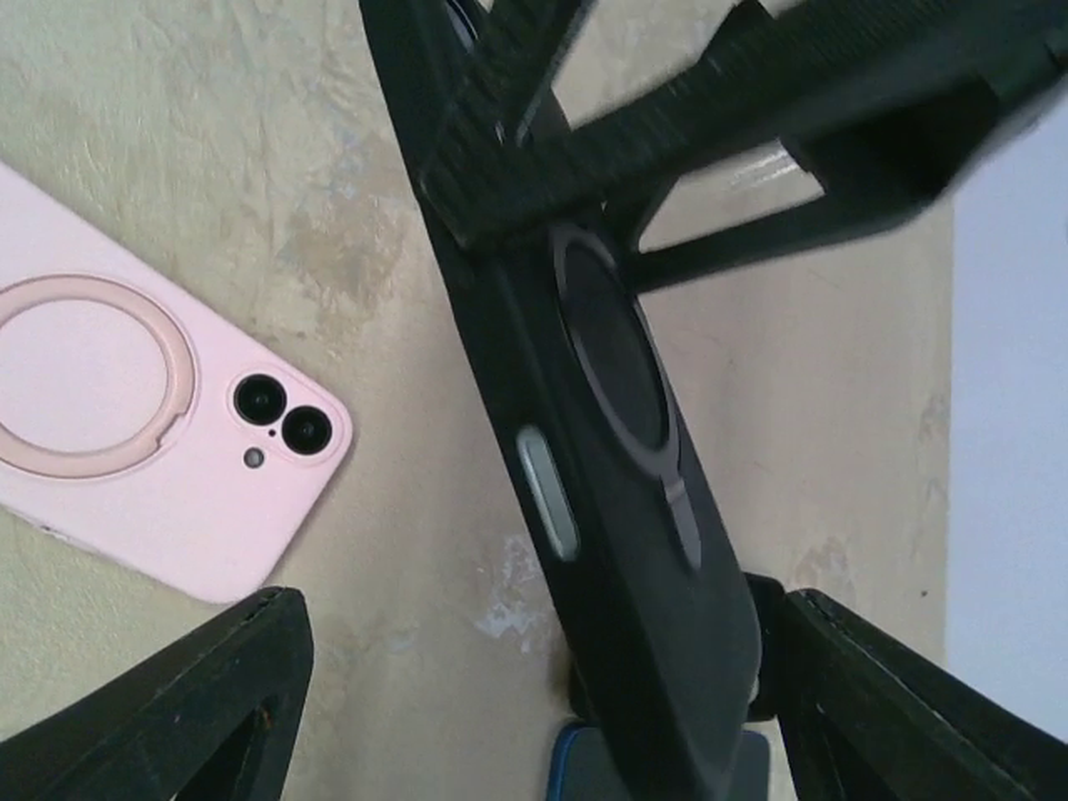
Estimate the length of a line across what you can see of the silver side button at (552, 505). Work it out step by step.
Physical span ≈ 2.1 cm
Edges: (524, 426), (571, 560)
Span in the image = sqrt((571 - 524)^2 + (560 - 426)^2) = 142 px
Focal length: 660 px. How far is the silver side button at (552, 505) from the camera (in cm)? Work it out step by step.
Distance from the camera = focal length * physical span / span in the image = 660 * 2.1 / 142 = 9.8 cm
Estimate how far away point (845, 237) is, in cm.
15.2
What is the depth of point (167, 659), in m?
0.07
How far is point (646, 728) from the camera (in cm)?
9.3
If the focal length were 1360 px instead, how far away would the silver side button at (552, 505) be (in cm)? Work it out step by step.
Distance from the camera = focal length * physical span / span in the image = 1360 * 2.1 / 142 = 20.1 cm
